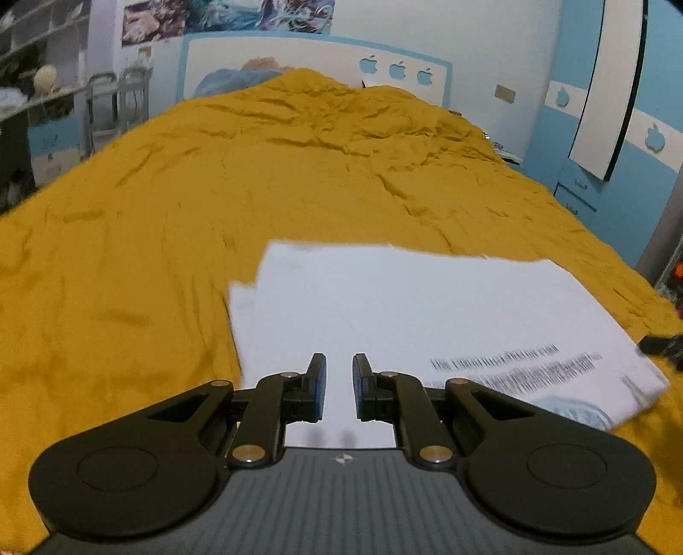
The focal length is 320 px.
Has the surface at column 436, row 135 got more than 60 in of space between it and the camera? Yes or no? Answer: no
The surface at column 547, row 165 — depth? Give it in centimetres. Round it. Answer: 172 cm
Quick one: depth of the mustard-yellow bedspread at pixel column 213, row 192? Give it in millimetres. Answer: 533 mm
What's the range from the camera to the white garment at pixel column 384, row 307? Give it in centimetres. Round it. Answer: 34 cm
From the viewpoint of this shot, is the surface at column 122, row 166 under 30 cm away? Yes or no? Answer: no
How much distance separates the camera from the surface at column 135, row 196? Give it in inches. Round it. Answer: 19 in
